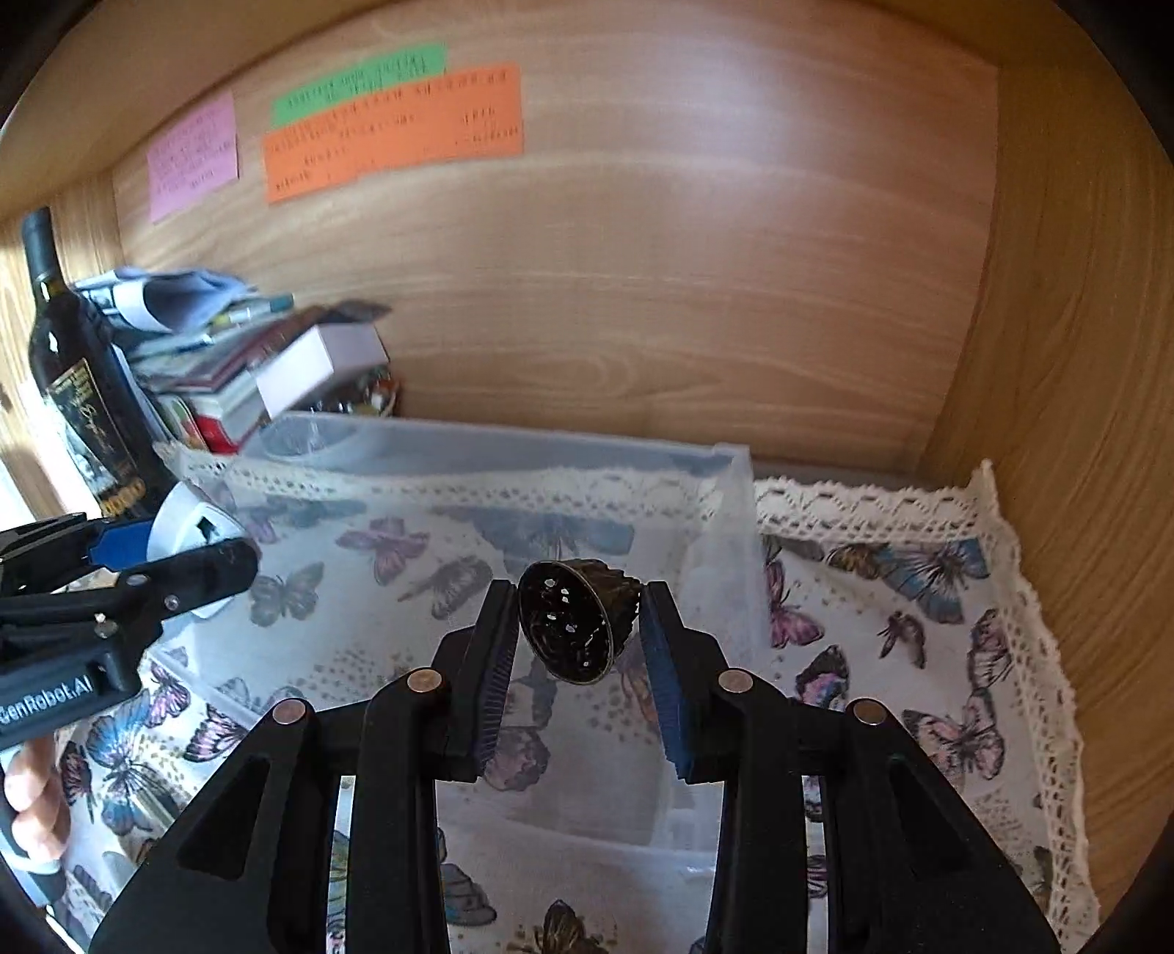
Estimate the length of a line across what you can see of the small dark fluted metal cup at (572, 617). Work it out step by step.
Actual size ≈ 3.0 cm
Edges: (518, 598), (628, 637)
Size in the image = √((628 - 518)² + (637 - 598)²) = 117 px
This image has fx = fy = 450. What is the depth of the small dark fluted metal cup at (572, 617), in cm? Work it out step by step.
Depth = focal length · actual size / size in the image = 450 · 3.0 / 117 = 11.5 cm
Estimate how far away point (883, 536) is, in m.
0.227
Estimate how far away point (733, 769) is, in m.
0.062
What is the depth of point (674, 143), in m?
0.200
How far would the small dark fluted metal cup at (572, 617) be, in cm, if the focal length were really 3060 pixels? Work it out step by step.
Depth = focal length · actual size / size in the image = 3060 · 3.0 / 117 = 78.5 cm
